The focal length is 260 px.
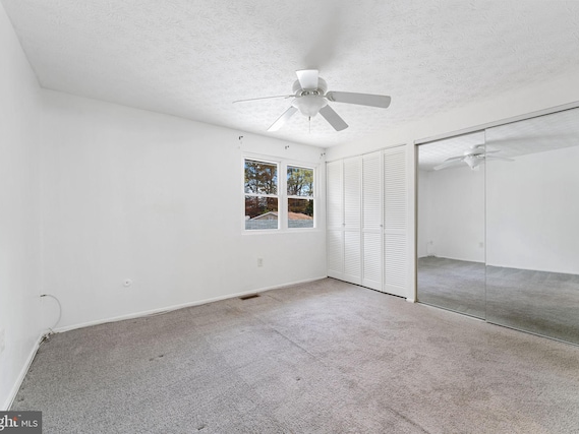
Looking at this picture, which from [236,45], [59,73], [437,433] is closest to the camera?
[437,433]

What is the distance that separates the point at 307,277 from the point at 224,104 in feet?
10.3

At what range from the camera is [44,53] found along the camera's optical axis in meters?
2.13

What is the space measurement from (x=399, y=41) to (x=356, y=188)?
2656mm

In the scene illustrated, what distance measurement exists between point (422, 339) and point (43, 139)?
4.24 metres

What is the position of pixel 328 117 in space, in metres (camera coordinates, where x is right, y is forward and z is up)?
(0.38, 2.50, 0.97)

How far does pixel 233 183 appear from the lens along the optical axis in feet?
12.8

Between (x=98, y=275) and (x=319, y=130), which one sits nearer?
(x=98, y=275)

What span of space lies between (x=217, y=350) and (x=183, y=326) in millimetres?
714

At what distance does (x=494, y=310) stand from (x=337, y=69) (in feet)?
10.2

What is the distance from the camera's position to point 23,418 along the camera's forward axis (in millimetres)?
1549

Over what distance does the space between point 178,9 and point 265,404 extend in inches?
100

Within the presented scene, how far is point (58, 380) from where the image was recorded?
1.94 metres

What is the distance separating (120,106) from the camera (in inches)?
121

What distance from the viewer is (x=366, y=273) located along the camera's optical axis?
13.8ft

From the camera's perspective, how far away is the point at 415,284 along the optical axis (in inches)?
139

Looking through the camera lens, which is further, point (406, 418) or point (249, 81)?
point (249, 81)

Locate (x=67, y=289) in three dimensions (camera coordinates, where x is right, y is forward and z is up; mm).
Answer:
(-2324, 2793, -760)

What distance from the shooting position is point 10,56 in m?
1.83

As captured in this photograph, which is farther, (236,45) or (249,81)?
(249,81)

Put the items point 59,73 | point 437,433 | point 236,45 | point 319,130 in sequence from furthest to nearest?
point 319,130 > point 59,73 > point 236,45 > point 437,433

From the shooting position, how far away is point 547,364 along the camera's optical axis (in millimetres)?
1995

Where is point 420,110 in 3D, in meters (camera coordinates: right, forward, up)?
(1.61, 3.11, 1.30)
